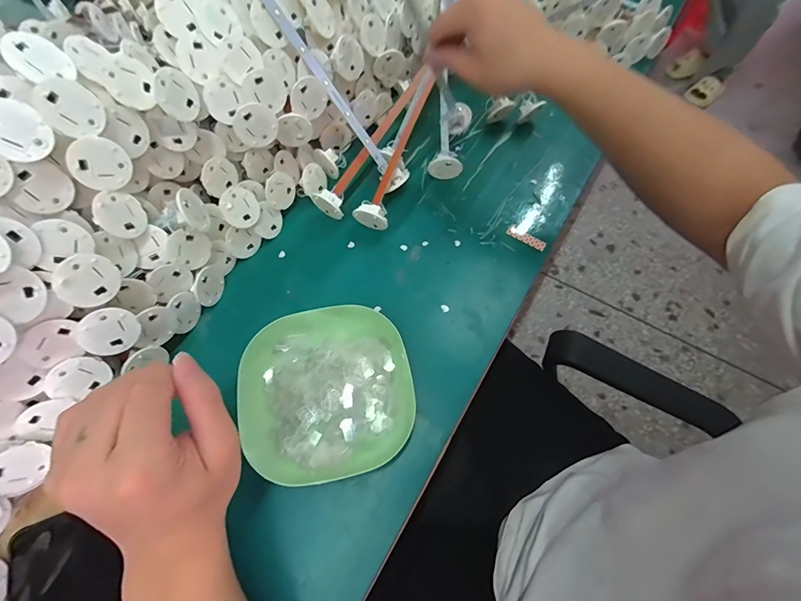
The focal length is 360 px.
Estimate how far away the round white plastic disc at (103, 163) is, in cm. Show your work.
Edges: (65, 163), (133, 164)
Real size: about 5.2 cm
Size in pixels = sqrt((133 - 65)^2 + (164 - 163)^2) = 68 px
Distance = focal length * real size / size in pixels = 360 * 5.2 / 68 = 27.5 cm
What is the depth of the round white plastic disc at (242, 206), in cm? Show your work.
Edges: (239, 185), (239, 228)
Real size: about 4.4 cm
Size in pixels = 228 - 185 = 43 px
Distance = focal length * real size / size in pixels = 360 * 4.4 / 43 = 36.8 cm
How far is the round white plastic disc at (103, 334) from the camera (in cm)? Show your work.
Edges: (74, 331), (141, 331)
Real size: about 5.2 cm
Size in pixels = 141 - 74 = 67 px
Distance = focal length * real size / size in pixels = 360 * 5.2 / 67 = 27.9 cm
